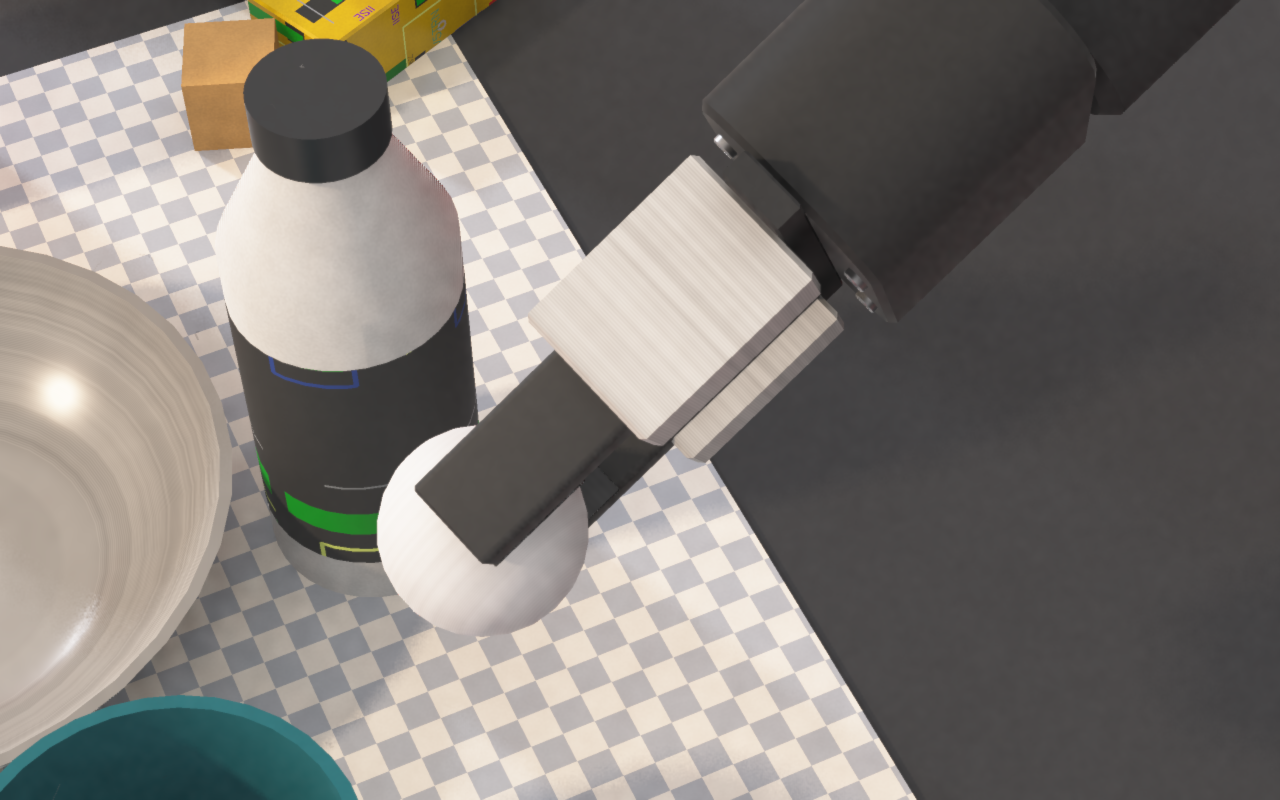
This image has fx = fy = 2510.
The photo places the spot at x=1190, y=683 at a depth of 61 centimetres.
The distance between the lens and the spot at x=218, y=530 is 59 centimetres.
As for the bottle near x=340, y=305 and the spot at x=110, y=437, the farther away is the spot at x=110, y=437.
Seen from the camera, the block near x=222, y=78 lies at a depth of 70 centimetres.
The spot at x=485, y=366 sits 67 centimetres from the camera.
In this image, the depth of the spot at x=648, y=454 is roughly 49 centimetres.
